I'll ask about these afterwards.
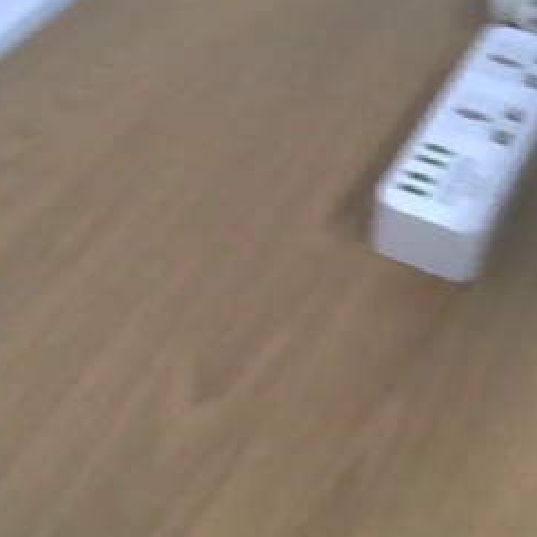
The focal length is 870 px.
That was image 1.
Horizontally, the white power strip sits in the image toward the right.
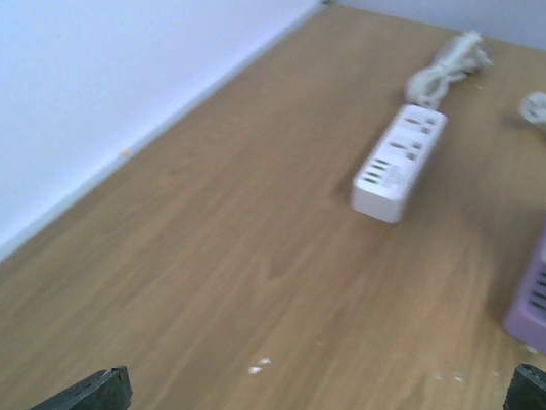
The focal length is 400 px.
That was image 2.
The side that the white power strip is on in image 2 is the right.
